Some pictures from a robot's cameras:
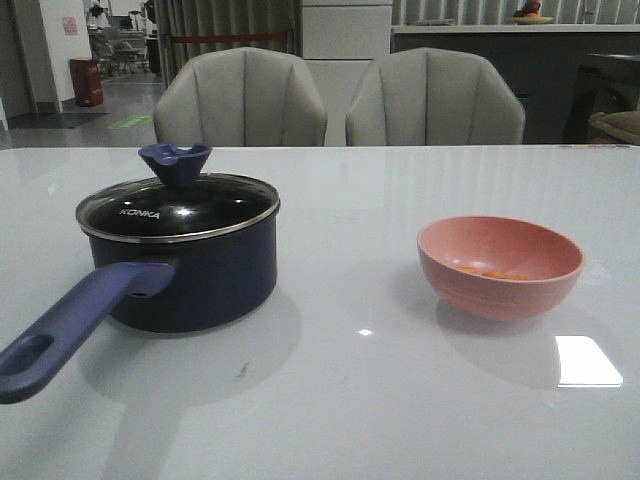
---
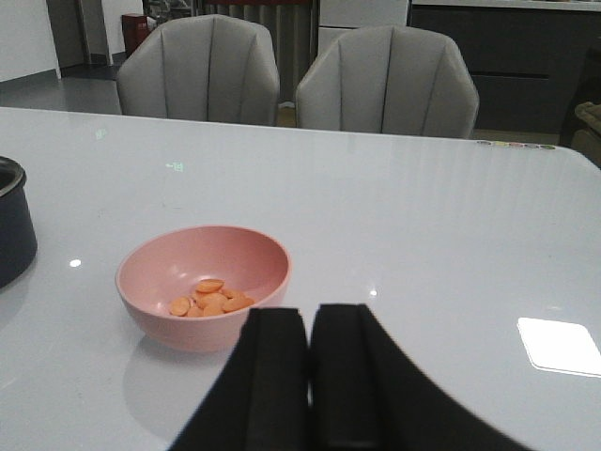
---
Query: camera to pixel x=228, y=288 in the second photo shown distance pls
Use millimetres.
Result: 416 mm
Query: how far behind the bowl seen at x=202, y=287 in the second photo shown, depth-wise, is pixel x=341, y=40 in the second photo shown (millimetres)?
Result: 808 mm
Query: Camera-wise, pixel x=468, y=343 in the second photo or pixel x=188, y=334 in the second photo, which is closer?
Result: Pixel x=188, y=334 in the second photo
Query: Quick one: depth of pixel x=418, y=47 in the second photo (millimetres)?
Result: 1195 mm
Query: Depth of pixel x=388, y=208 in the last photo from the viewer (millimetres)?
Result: 595 mm
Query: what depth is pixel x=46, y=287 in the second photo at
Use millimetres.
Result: 429 mm
